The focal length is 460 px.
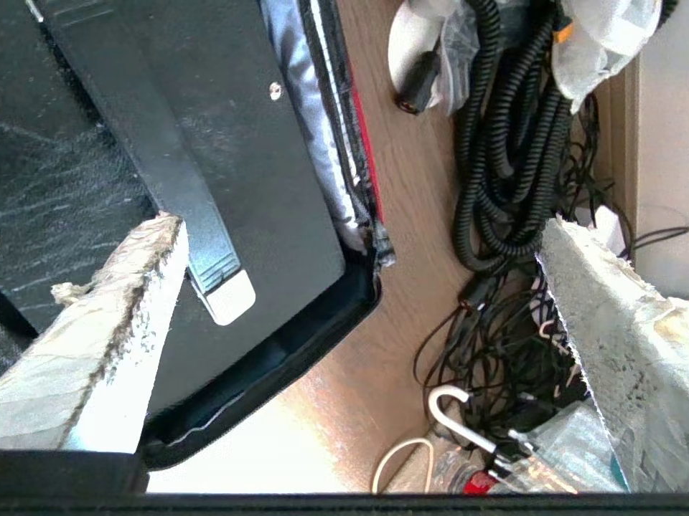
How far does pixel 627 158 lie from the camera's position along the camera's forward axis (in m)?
0.80

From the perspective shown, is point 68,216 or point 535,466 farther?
point 535,466

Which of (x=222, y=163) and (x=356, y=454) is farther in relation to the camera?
(x=356, y=454)

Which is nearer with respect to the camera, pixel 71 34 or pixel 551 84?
pixel 71 34

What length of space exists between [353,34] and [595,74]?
0.28m

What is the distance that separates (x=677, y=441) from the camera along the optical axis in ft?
0.25

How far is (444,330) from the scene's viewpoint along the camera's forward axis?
67.4 centimetres

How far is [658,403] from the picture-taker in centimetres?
8.0

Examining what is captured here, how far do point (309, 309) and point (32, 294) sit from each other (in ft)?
0.53

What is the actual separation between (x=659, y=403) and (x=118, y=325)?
0.307ft

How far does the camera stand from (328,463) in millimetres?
604

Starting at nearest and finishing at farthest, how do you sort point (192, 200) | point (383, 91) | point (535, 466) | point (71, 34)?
point (71, 34) < point (192, 200) < point (383, 91) < point (535, 466)

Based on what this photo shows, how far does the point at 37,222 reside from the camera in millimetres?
184

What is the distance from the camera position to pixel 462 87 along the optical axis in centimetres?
51.5

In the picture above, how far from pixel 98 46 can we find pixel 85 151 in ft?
0.14

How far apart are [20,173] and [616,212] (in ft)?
2.74

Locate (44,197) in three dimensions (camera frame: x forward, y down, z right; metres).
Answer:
(0.183, -0.025, -0.123)

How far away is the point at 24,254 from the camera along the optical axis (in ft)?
0.60

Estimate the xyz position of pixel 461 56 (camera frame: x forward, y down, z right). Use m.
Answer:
(0.493, -0.214, 0.123)

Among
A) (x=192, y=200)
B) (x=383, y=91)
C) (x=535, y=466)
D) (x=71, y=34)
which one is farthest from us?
(x=535, y=466)

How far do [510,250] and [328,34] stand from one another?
19.17 inches

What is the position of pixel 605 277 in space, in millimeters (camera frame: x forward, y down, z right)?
(98, 4, 54)

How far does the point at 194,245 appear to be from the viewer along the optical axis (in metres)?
0.22
